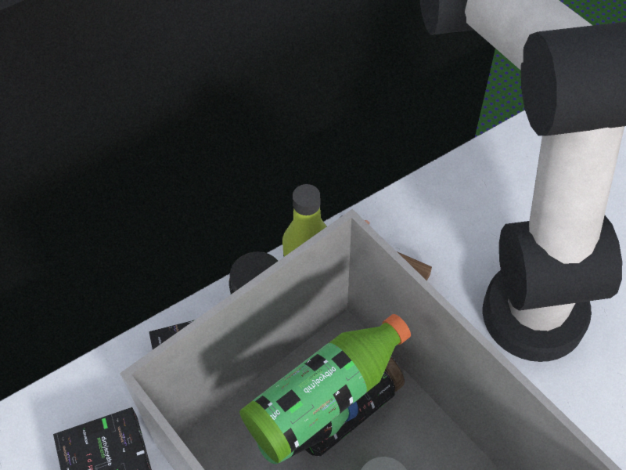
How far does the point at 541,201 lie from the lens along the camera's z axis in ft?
3.004

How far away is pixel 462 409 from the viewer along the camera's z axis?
98.9 centimetres

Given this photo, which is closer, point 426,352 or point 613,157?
point 613,157

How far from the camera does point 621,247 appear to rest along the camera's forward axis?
3.821 feet

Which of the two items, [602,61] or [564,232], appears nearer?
[602,61]

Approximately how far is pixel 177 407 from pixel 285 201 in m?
0.608

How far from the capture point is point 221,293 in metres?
1.135

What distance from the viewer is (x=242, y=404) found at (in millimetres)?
1049

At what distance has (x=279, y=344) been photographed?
3.417 ft

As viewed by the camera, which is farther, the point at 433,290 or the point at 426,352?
the point at 426,352

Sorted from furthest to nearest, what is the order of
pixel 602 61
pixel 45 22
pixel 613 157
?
pixel 45 22
pixel 613 157
pixel 602 61

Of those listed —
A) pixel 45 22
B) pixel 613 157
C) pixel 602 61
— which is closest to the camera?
pixel 602 61

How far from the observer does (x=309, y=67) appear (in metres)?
1.269

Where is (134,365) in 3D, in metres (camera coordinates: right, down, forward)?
(-0.175, 0.128, 0.844)

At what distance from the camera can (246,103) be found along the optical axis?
124.8cm

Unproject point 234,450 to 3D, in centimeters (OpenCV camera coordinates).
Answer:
(-9.3, 25.4, 101.9)

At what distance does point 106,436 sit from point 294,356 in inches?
9.67

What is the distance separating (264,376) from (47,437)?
0.882 feet

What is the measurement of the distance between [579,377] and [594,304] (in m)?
0.107

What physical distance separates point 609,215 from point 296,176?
524 mm

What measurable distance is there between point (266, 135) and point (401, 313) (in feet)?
1.531

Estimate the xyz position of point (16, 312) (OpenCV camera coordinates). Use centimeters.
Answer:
(-44.7, 11.6, 130.1)

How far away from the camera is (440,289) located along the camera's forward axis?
113.4cm
